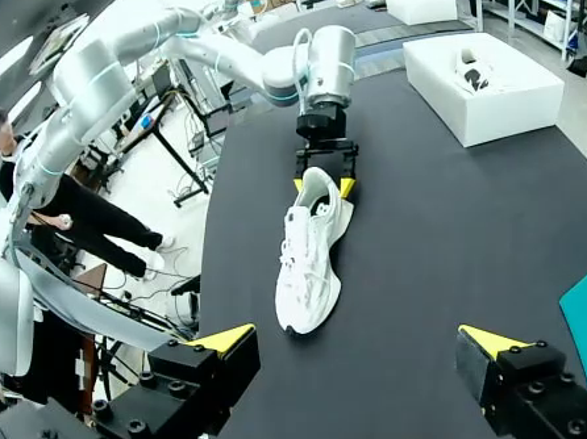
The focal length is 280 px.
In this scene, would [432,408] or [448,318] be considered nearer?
[432,408]

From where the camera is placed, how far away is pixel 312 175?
51.1 centimetres

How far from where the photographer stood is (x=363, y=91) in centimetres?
81.3

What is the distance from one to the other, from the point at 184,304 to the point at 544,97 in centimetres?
145.1

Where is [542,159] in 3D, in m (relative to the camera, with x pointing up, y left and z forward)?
(0.147, -0.543, 0.420)

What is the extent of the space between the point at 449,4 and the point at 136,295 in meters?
2.911

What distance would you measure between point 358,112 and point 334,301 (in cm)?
56.2

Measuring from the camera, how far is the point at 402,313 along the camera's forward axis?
0.401 metres

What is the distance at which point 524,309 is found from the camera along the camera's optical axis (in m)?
0.305

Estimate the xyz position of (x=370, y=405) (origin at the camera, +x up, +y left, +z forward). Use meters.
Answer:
(-0.283, -0.101, 0.339)

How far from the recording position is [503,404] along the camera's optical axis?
5.1cm

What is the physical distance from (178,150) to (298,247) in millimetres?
3114

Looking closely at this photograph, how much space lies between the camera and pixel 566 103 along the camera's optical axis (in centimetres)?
132.9

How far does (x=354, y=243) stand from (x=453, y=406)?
13.37 inches

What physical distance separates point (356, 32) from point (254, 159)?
103.8 cm

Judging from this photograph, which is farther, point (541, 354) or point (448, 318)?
point (448, 318)

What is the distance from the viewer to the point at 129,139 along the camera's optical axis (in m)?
1.752

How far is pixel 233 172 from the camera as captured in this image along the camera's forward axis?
81.9 centimetres

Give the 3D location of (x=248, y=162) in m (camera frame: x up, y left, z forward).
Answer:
(0.171, 0.141, 0.819)

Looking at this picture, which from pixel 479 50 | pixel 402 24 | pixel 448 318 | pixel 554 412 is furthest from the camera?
pixel 402 24

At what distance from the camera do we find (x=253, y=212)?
0.680 meters

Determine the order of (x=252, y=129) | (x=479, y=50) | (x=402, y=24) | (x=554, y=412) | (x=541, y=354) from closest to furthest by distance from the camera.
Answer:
(x=554, y=412) < (x=541, y=354) < (x=479, y=50) < (x=252, y=129) < (x=402, y=24)

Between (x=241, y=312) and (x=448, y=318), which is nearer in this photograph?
(x=448, y=318)
